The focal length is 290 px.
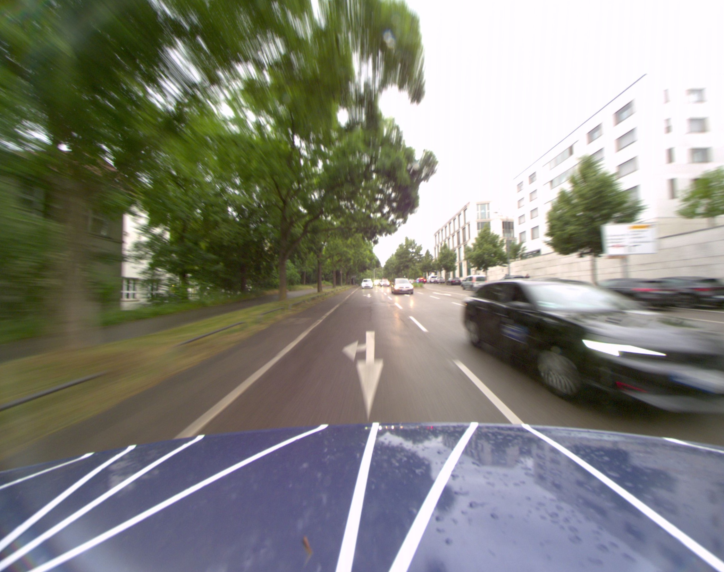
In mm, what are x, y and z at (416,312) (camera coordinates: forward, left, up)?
(12981, -2481, -1188)

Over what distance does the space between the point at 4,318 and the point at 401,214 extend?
13794mm

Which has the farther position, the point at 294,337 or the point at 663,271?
the point at 663,271

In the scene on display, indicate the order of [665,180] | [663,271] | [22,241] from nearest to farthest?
1. [22,241]
2. [663,271]
3. [665,180]

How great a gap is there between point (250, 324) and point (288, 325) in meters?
1.21

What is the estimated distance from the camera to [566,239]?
20.0m

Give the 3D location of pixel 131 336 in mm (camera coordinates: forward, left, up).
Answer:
(8681, 6498, -1424)

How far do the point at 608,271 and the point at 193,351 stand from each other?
1278 inches

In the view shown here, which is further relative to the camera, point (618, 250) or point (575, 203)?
point (575, 203)

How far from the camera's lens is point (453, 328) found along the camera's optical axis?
7.40 metres

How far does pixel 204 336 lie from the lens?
8.15m

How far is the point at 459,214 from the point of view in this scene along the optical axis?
70.1m

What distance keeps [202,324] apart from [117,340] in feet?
7.35

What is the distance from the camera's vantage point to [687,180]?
2540 cm

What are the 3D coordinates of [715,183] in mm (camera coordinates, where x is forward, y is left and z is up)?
(25318, -33133, 9543)

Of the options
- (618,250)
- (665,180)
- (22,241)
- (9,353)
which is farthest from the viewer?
(665,180)

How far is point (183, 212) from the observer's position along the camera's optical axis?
57.7 ft

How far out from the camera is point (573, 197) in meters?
20.1

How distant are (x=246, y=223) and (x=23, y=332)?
16.5 m

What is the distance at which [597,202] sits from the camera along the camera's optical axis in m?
19.7

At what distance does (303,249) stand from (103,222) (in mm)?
13913

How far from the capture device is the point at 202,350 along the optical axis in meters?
6.54

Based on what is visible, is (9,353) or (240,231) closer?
(9,353)
